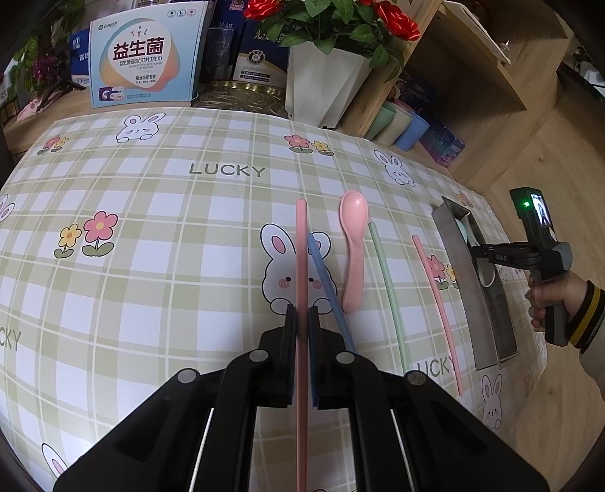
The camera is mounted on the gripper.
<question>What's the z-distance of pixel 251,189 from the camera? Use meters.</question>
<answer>0.254</answer>
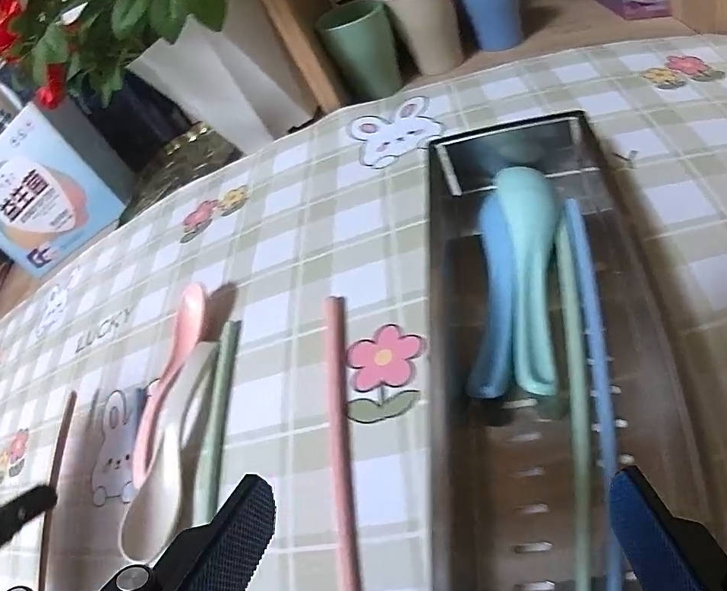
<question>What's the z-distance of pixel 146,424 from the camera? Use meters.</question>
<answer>0.264</answer>
